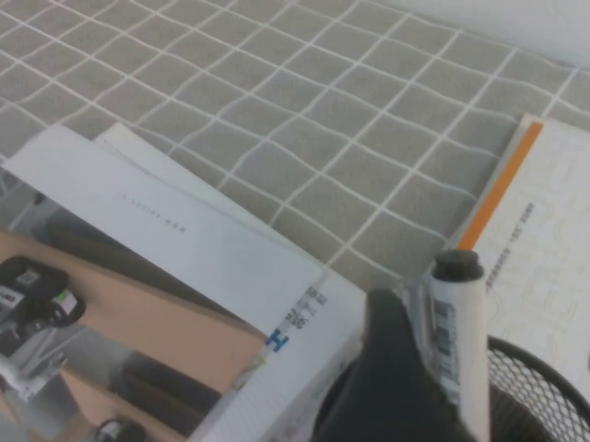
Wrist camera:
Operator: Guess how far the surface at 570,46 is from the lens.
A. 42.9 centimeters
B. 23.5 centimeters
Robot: A
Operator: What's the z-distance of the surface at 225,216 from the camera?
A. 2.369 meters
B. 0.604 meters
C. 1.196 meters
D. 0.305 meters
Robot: D
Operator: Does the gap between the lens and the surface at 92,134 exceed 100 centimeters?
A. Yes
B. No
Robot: B
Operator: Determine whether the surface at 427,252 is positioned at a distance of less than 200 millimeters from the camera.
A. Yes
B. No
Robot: B
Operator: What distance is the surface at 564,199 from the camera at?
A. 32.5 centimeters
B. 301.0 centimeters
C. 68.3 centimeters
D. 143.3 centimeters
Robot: A
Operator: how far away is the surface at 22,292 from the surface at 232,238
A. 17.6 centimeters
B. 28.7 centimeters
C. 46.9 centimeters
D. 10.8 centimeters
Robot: D
